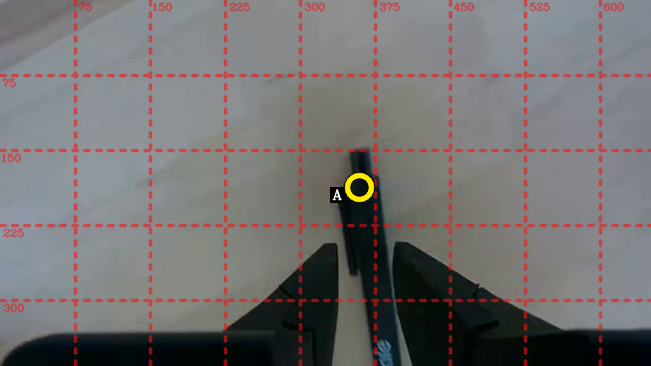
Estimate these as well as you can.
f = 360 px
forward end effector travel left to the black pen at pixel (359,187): 1.1 cm
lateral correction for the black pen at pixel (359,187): 0.1 cm to the left
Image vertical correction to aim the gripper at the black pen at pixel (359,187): up
